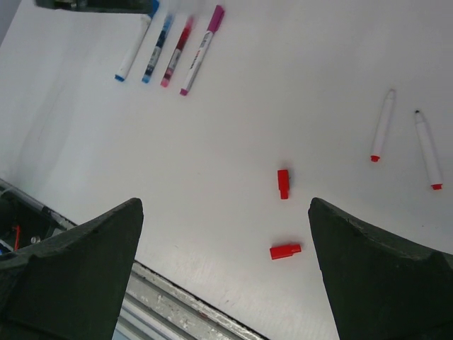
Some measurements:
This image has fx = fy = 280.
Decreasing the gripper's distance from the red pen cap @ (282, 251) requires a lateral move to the right.
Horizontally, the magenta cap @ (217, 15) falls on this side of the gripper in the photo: left
